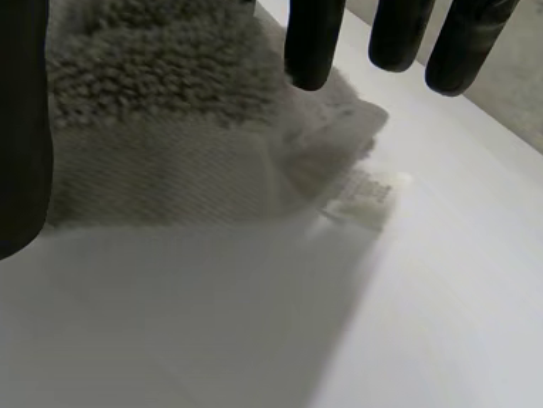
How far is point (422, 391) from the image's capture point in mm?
280

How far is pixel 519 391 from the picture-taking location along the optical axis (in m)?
0.316

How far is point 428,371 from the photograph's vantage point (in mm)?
292

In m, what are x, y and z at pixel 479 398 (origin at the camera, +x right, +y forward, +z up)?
(0.108, 0.298, -0.102)

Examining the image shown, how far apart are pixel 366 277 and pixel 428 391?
67 millimetres

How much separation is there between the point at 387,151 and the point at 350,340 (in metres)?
0.191

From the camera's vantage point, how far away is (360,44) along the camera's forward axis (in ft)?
1.785

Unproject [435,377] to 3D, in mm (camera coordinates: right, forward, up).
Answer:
(84, 291, -89)

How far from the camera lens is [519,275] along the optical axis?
1.319 ft

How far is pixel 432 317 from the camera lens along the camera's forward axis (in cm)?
32.4

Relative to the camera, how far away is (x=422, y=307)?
325mm

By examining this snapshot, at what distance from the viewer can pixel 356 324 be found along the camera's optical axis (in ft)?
0.941

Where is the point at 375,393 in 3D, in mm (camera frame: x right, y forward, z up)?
(48, 263, -88)

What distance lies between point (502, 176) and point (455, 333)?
217 millimetres

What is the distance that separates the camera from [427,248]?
36.8cm
